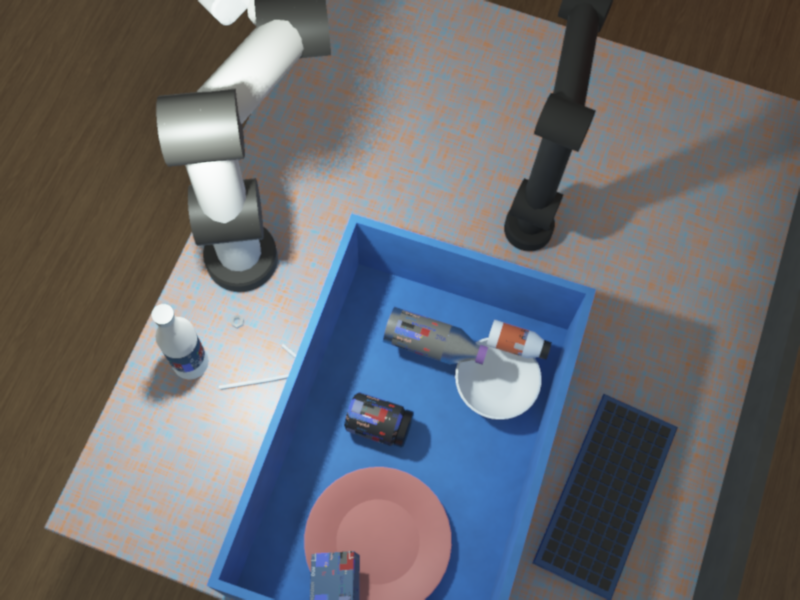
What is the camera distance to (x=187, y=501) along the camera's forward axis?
158.9 cm

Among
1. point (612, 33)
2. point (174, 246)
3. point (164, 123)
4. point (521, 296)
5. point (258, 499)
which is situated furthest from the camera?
point (612, 33)

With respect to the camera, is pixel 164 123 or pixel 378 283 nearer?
pixel 164 123

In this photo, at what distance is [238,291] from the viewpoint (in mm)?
1711

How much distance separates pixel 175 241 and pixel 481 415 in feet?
3.95

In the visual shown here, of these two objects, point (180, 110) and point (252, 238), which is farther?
point (252, 238)

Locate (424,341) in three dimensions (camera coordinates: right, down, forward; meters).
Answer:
(0.039, 0.066, 1.590)

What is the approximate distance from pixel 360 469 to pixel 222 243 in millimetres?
420

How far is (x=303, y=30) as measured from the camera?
1444mm

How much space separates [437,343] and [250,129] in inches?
22.14

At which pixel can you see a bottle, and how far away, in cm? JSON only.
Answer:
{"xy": [431, 338], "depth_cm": 158.8}

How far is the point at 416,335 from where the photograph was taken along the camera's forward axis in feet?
5.22

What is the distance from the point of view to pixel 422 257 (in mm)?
1623

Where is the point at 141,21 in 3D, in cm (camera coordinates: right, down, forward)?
(-72.1, -77.7, 279.8)

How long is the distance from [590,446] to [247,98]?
76.5 centimetres

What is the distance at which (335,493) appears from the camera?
1579 mm

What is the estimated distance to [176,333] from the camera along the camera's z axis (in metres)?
1.50

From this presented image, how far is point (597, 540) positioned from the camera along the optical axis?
1562 mm
